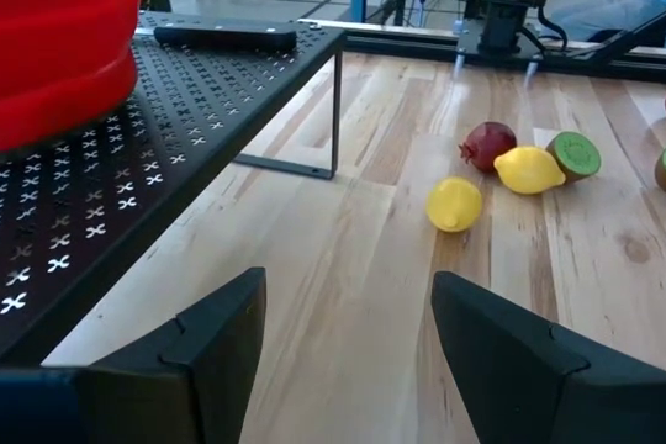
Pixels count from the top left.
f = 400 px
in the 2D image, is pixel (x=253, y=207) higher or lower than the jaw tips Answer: In the 2D image, pixel (x=253, y=207) appears higher than the jaw tips.
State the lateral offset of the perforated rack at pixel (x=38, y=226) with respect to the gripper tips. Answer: Close to 107 mm left.
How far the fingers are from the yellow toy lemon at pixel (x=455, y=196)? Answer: It measures 234 mm.
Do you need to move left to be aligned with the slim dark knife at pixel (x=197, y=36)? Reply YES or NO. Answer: YES
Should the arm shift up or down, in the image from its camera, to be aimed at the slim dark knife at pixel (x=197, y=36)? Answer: Up, in the camera frame.
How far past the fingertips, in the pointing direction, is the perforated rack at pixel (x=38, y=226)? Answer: Around 32 mm to go.
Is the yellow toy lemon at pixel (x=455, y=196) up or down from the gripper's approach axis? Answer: Shift down.
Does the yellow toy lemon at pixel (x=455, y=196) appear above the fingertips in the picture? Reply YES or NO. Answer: YES.
